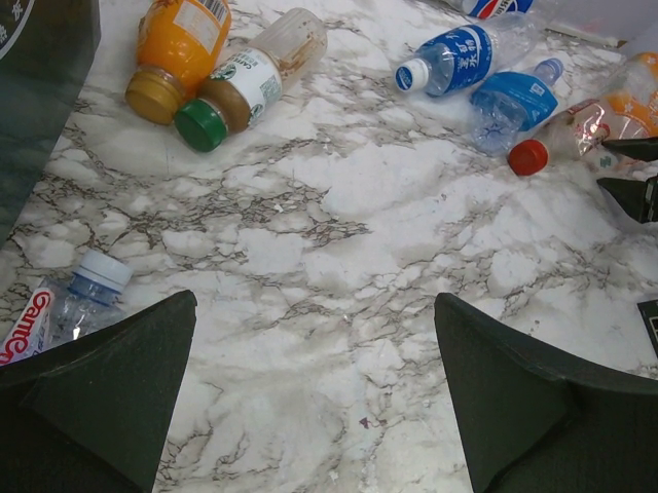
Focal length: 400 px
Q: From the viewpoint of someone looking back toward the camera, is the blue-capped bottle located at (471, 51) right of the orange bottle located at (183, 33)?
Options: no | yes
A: no
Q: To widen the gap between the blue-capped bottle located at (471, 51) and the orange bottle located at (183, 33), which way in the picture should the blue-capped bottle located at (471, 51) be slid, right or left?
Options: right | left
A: right
